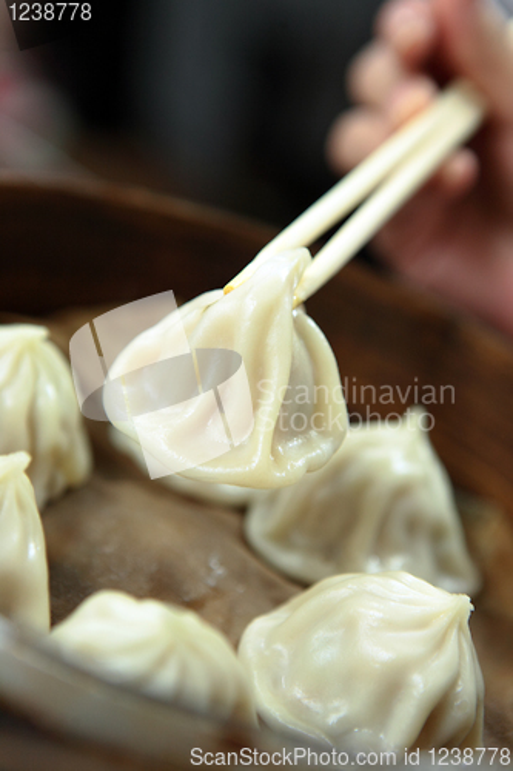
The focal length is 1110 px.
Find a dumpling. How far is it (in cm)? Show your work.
Pixel: (368, 665)
Edges: (239, 653), (479, 677)
Apparent size = √((479 - 239)² + (677 - 653)²) = 241 px
Physical size ≈ 5.1 cm
Distance = focal length · physical size / apparent size = 1110 · 5.1 / 241 = 23.5 cm
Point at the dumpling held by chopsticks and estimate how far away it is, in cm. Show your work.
Pixel: (234, 386)
Edges: (120, 429), (330, 349)
Apparent size = √((330 - 120)² + (429 - 349)²) = 225 px
Physical size ≈ 4.6 cm
Distance = focal length · physical size / apparent size = 1110 · 4.6 / 225 = 22.7 cm
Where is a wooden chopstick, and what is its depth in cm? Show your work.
Pixel: (352, 188)
Edges: (225, 290), (452, 101)
Apparent size = √((452 - 225)² + (290 - 101)²) = 295 px
Physical size ≈ 8.0 cm
Distance = focal length · physical size / apparent size = 1110 · 8.0 / 295 = 30.1 cm
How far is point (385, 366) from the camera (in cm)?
36.4
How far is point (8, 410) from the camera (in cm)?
28.6
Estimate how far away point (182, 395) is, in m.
0.228
